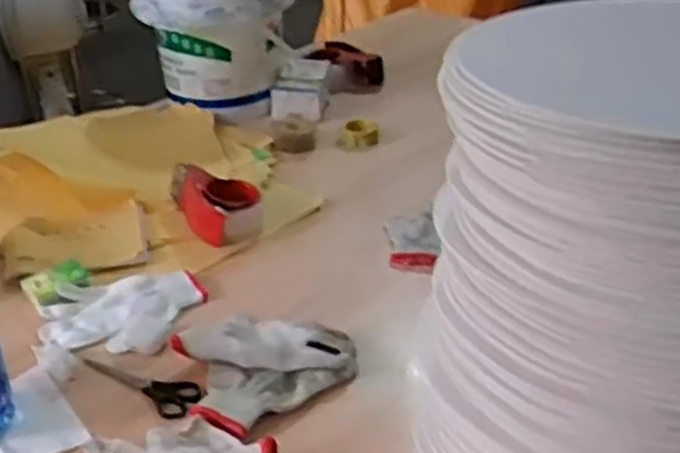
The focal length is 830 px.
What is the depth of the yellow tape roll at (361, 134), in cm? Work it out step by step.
Endpoints: (341, 135), (379, 135)
Real size ≈ 6.5 cm
Size in pixels = 379 − 341 = 38 px
Depth = focal length × real size ÷ size in pixels = 830 × 6.5 ÷ 38 = 142.0 cm
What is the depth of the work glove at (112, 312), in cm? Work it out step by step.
Endpoints: (52, 319), (205, 302)
Real size ≈ 18.2 cm
Size in pixels = √((205 − 52)² + (319 − 302)²) = 154 px
Depth = focal length × real size ÷ size in pixels = 830 × 18.2 ÷ 154 = 98.1 cm
